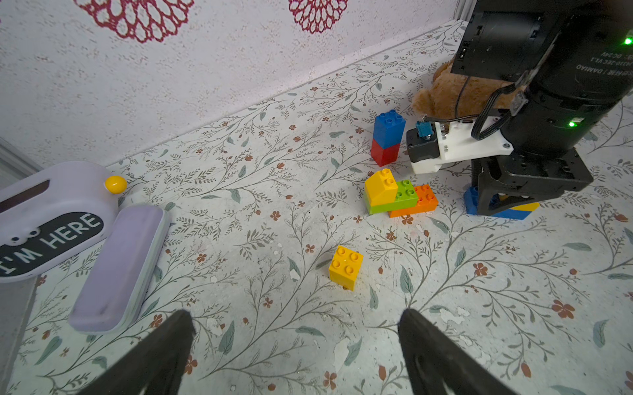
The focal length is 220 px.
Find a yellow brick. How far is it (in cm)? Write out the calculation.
Location: (348, 259)
Edges: (339, 284), (352, 251)
Size in pixels = √((352 − 339)² + (284 − 251)²) = 35 px
True size ≈ 4.3 cm
Distance from the camera = focal length × true size / size in pixels = 220 × 4.3 / 35 = 27.0 cm
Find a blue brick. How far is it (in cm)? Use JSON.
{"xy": [390, 121], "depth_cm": 32.5}
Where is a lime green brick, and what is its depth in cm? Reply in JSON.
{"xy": [405, 196], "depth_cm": 29.2}
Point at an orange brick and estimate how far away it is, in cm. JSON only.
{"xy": [427, 200], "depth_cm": 30.3}
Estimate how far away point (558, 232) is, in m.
0.27
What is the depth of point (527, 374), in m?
0.21
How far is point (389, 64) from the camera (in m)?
0.56
